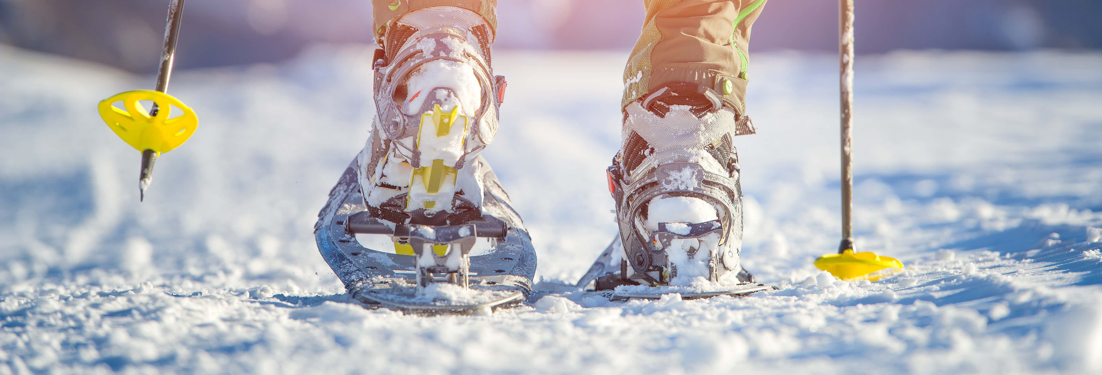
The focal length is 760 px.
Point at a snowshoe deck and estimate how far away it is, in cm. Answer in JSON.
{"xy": [402, 269], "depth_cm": 76.7}
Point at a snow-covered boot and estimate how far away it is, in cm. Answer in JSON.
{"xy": [431, 174], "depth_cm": 67.0}
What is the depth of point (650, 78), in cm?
77.8
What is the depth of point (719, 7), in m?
0.78
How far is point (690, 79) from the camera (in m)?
0.76
